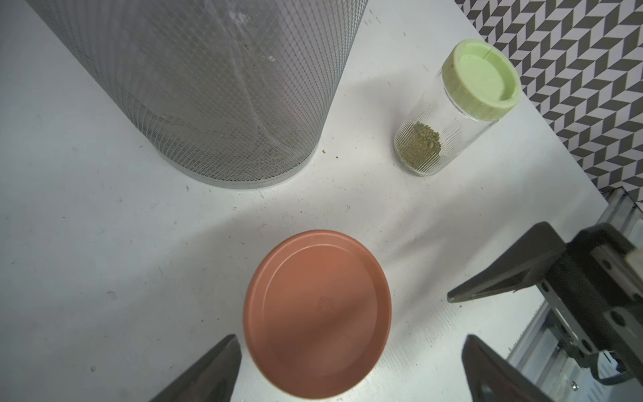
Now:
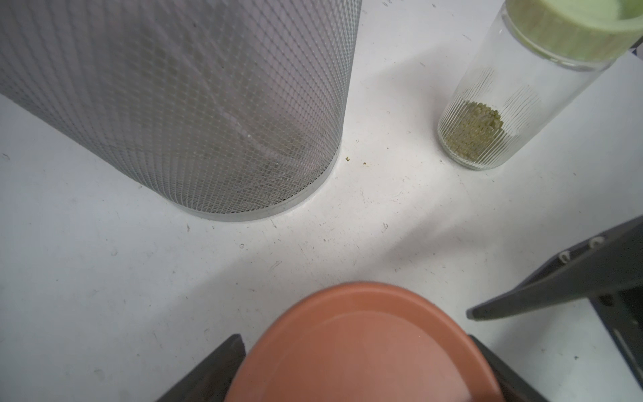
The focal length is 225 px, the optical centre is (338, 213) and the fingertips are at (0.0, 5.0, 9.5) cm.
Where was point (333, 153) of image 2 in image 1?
[314, 145]
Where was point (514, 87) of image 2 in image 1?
[449, 118]
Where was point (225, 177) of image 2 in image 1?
[240, 154]
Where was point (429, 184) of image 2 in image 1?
[383, 181]
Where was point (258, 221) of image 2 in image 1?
[248, 191]
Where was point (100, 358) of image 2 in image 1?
[112, 283]
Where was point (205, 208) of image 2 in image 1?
[210, 174]
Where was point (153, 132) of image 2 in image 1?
[199, 112]
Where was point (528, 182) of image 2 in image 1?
[452, 188]
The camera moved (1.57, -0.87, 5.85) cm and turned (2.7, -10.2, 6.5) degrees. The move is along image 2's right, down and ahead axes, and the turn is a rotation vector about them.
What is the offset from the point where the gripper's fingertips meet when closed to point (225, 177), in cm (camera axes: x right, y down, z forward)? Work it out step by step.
In image 1: (240, 154)
Lens distortion: small
Without the rotation = (240, 154) rotated by (-2.7, 10.2, -6.5) degrees = (280, 177)
Shift in x = 280 - 225 = 55 px
Pixels from centre = 280 - 338 = -58 px
Depth = (focal length × move right - pixels from centre × move ahead) / shift = (225 × 1.57 - (-58) × 5.85) / 55 = (353.25 - (-339.3)) / 55 = 692.55 / 55 = 12.6 cm
Right of the camera = (x - centre x) × depth / focal length = (225 - 338) × 12.6 / 225 = -6.3 cm
Down from the camera = (y - centre y) × depth / focal length = (177 - 213) × 12.6 / 225 = -2.0 cm
From the fingertips = (right, down, depth) - fingertips = (-6.3, -2.0, 12.6) - (0.0, 5.0, 9.5) = (-6.3, -7.0, 3.1) cm
Between the fingers? no
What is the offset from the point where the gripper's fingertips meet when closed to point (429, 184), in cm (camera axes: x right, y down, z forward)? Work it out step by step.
In image 1: (383, 181)
Lens distortion: small
Without the rotation = (383, 181) rotated by (-2.7, 10.2, -6.5) degrees = (423, 183)
Shift in x = 423 - 429 = -6 px, too small to triangulate
Estimated depth ≈ 21.6 cm
Right of the camera ≈ 8.6 cm
Down from the camera ≈ -2.7 cm
From the fingertips = (right, down, depth) - fingertips = (8.6, -2.7, 21.6) - (0.0, 5.0, 9.5) = (8.6, -7.7, 12.1) cm
Between the fingers? no
